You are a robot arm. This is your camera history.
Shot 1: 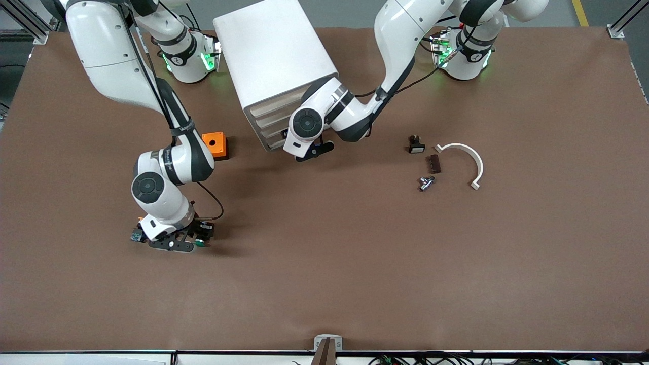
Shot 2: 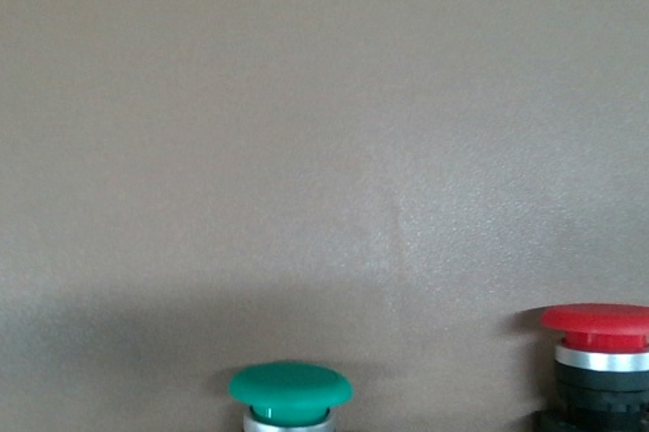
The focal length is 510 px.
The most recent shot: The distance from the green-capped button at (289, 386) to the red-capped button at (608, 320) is 10.0 centimetres.
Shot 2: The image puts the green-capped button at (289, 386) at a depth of 15.6 centimetres.
